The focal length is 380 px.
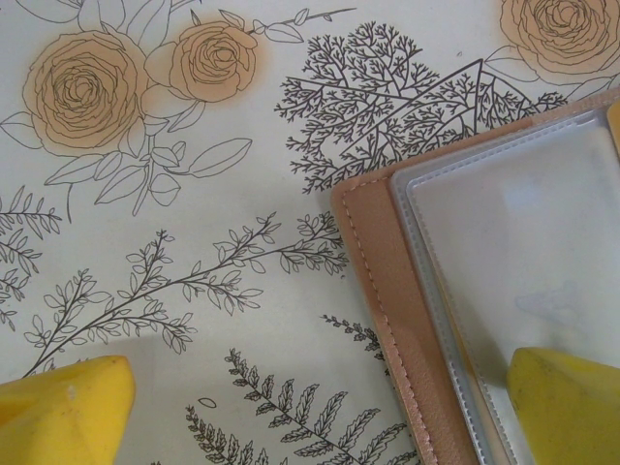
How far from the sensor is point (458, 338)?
0.335ft

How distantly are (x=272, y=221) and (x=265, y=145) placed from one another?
2.3 cm

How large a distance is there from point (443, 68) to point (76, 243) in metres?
0.121

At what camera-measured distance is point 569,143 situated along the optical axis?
4.18 inches

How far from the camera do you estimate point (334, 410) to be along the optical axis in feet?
0.340

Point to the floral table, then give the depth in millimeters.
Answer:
[145, 242], 111 millimeters

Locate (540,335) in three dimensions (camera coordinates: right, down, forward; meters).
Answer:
(0.062, 0.028, 0.102)

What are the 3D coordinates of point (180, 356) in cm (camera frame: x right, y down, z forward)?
(-3.8, 3.5, 10.7)

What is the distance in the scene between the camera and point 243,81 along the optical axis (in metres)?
0.114

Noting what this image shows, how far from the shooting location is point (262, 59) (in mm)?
114

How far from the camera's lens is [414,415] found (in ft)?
0.333

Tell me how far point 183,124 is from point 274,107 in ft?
0.092

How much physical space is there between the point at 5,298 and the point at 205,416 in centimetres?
7.0

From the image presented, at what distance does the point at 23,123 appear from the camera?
0.382 ft

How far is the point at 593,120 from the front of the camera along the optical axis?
107 millimetres

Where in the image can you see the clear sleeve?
[523, 232]
